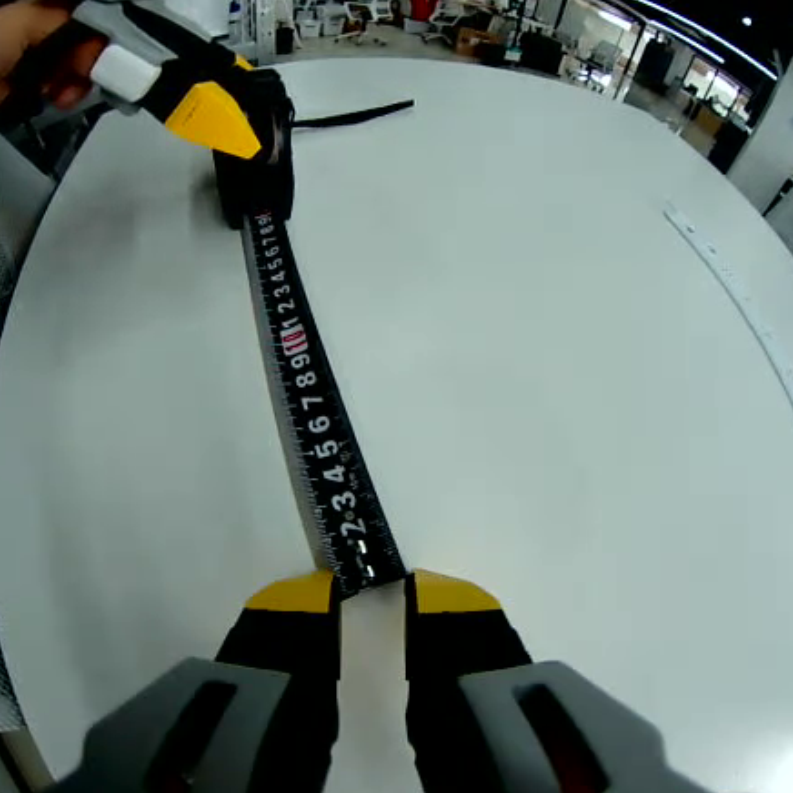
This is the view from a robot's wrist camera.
1. Would you mind estimating how wide the tape measure is in mm? Tell me briefly.
To fit around the tape measure, the fingers should spread 28 mm.
